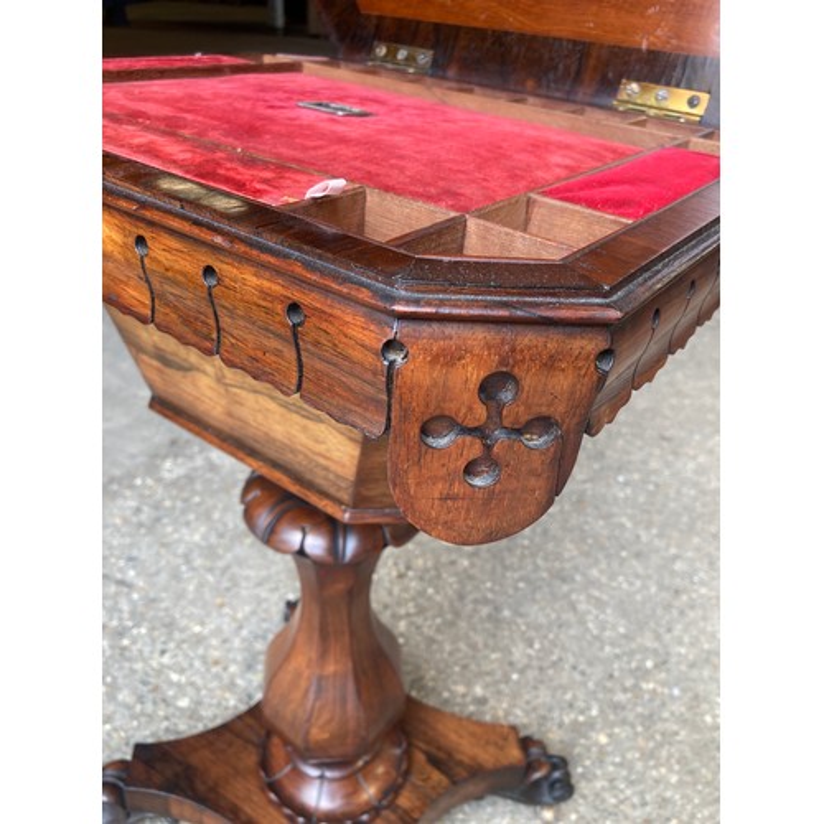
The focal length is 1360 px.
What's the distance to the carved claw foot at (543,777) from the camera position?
Close to 122.7 centimeters.
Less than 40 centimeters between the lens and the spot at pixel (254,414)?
no
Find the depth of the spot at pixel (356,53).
Depth: 139.1 centimeters.
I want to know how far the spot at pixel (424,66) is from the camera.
It's about 132.9 centimeters away.
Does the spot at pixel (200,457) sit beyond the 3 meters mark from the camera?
no
